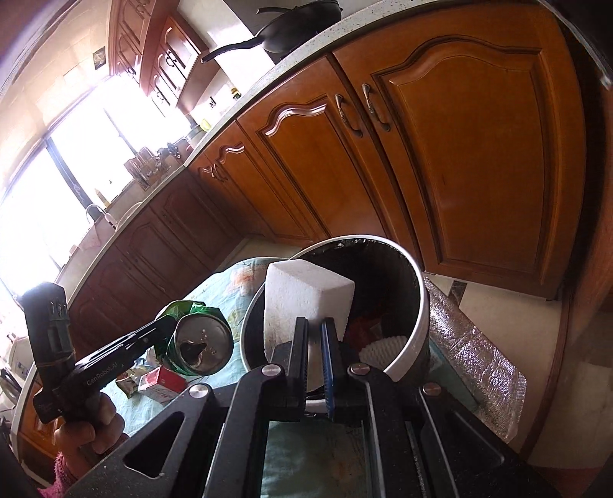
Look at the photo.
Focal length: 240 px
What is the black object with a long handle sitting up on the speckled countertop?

It is a frying pan.

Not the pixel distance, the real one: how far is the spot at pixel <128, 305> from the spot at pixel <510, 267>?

194.2 centimeters

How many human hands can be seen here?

There is one hand visible, at the lower left.

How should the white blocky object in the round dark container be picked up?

Grip its sides gently and lift straight out.

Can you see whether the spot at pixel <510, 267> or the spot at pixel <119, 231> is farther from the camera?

The spot at pixel <119, 231>

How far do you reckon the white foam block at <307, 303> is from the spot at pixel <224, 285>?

35.2 centimeters

